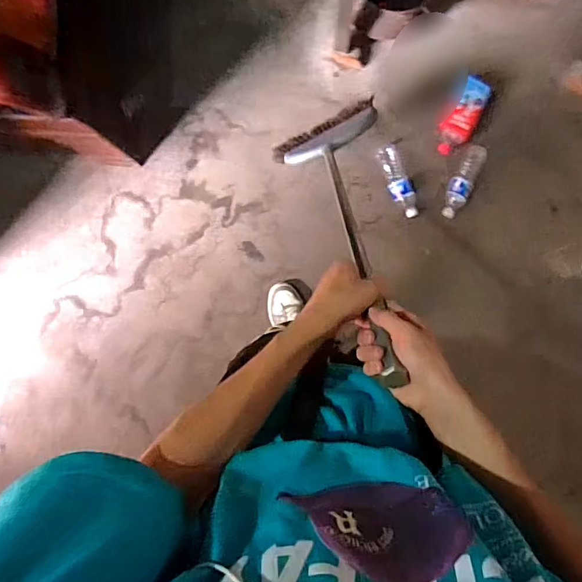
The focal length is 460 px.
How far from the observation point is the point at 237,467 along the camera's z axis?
1.331 ft

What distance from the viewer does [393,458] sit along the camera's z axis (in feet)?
1.23

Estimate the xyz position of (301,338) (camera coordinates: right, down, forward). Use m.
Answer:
(0.012, 0.049, 0.465)

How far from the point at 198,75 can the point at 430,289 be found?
3.154 ft

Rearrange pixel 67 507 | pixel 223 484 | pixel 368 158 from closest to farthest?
pixel 67 507
pixel 223 484
pixel 368 158

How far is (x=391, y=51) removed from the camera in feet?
4.44

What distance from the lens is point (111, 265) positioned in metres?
1.40

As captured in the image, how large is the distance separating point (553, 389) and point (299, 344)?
4.451 feet

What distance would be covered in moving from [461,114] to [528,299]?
2.052 ft

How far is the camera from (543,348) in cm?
146.2

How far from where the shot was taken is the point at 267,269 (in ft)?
4.51

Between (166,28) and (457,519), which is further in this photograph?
(166,28)

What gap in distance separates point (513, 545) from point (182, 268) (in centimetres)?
120.9

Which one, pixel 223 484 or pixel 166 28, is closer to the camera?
pixel 223 484

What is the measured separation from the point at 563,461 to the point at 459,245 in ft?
2.67

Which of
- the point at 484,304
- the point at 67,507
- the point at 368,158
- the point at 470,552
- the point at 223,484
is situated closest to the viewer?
the point at 470,552

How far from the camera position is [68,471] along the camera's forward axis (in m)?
0.35

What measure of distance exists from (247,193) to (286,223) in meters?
0.14

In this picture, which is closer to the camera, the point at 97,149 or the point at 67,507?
the point at 67,507

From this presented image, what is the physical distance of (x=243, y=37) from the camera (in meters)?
1.35

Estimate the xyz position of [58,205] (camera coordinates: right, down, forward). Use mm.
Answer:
(-632, -231, 1391)

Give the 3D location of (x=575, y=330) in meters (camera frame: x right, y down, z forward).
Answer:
(0.946, 0.132, 1.427)

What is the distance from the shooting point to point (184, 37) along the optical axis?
1.33 m
